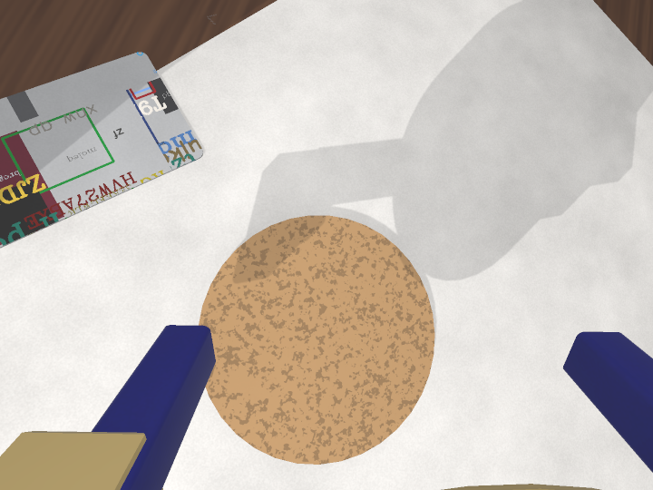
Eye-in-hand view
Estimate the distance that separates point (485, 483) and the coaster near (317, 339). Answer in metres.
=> 0.094 metres
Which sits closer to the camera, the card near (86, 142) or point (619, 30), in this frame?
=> The card near (86, 142)
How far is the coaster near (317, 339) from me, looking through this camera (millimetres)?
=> 127 millimetres
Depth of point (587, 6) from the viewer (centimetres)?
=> 19.7 centimetres
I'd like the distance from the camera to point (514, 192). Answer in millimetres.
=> 162 millimetres
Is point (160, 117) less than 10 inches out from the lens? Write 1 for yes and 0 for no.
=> 1
